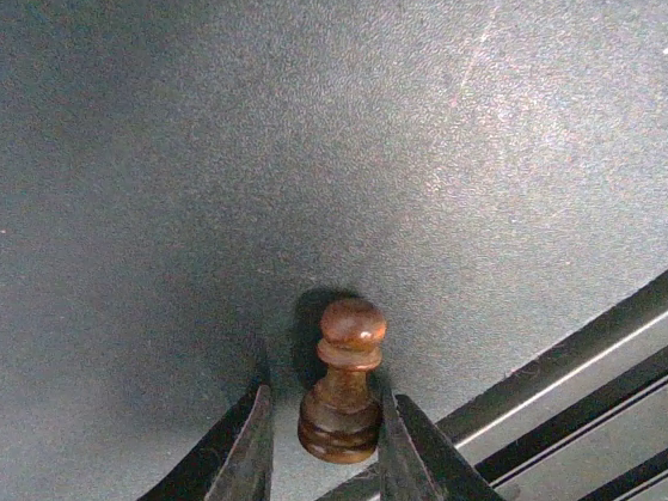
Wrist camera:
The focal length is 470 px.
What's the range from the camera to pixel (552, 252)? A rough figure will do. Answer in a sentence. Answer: The camera is 0.09 meters from pixel (552, 252).
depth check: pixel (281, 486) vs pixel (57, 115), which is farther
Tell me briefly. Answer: Looks like pixel (281, 486).
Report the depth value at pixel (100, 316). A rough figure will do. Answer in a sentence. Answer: Pixel (100, 316) sits about 0.08 meters away.
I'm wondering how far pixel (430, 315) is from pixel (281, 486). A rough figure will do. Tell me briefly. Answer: Around 0.05 meters.
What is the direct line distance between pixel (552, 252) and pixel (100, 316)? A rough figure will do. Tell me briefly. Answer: Best guess: 0.08 meters.
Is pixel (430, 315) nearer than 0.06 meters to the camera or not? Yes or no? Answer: no
